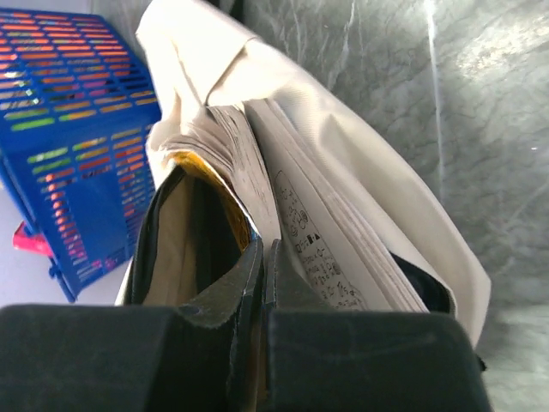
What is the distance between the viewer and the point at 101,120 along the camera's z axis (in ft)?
1.226

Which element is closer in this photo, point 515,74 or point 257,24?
point 515,74

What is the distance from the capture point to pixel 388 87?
213 millimetres

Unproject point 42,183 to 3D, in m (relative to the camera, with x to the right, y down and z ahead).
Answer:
(-0.260, -0.023, 0.362)

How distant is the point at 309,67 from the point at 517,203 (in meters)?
0.166

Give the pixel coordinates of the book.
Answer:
(343,249)

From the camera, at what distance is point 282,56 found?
21.6cm

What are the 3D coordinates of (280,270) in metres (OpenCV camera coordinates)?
(0.000, 0.020, 0.103)

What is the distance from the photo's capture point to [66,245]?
461mm

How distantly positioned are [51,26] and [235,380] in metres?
0.532

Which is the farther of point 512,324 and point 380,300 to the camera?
point 512,324

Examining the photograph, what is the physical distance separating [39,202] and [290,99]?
1.087ft

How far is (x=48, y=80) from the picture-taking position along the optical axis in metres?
0.375

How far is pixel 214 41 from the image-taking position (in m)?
0.240

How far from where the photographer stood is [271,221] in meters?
0.150

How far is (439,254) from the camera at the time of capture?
18.1 centimetres

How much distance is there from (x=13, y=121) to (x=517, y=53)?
411 mm

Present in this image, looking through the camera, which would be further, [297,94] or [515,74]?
[297,94]
